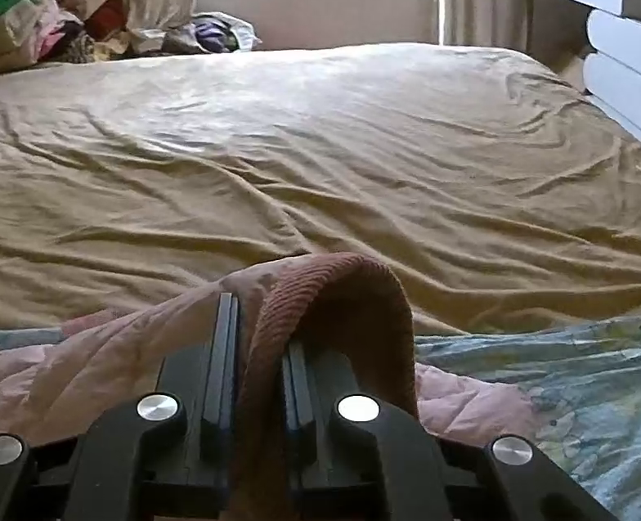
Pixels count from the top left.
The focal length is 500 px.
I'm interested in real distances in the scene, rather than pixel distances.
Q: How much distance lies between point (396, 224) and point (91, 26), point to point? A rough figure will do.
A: 177 cm.
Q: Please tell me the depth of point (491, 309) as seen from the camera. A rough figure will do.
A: 49 cm.
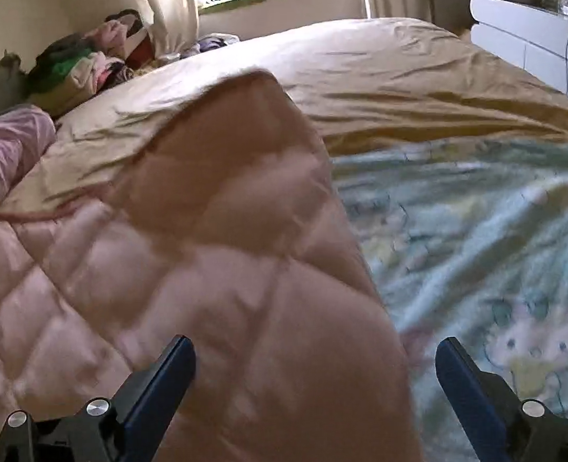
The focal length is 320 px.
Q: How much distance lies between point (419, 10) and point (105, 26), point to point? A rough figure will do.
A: 218 cm.
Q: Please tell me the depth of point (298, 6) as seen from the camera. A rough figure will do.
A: 202 cm.
